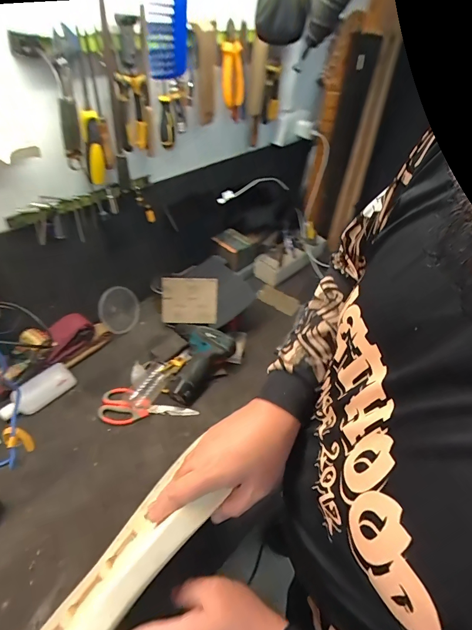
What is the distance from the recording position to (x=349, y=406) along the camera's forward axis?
319 mm

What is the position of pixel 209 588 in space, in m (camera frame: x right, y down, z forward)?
(-0.028, 0.283, 0.368)

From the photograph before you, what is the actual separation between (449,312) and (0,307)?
2.314 feet

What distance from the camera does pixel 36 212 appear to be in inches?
25.16

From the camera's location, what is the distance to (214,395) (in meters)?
0.807

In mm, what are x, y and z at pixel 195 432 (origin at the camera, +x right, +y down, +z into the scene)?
(-85, 246, 744)

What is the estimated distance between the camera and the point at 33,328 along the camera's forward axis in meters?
0.759

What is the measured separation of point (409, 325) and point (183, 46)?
506 mm

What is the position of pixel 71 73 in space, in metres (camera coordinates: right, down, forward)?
(-0.258, -0.379, 0.558)

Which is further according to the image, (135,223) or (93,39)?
(135,223)

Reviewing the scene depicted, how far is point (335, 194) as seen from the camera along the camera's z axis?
3.681 ft

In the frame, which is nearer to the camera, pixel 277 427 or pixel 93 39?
pixel 277 427

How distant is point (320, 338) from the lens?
43.9 cm

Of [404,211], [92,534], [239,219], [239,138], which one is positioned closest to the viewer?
[404,211]

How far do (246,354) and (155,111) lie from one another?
0.561 meters

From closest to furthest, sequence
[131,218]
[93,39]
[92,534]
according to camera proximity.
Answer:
[93,39] → [92,534] → [131,218]

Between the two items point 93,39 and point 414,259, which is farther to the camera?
point 93,39

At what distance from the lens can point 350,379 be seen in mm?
333

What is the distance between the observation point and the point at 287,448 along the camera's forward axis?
1.267ft

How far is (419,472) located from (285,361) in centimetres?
22.3

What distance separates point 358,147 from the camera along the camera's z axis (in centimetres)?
102.9

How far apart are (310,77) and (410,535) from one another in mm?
1133

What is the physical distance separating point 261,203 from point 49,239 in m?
0.636
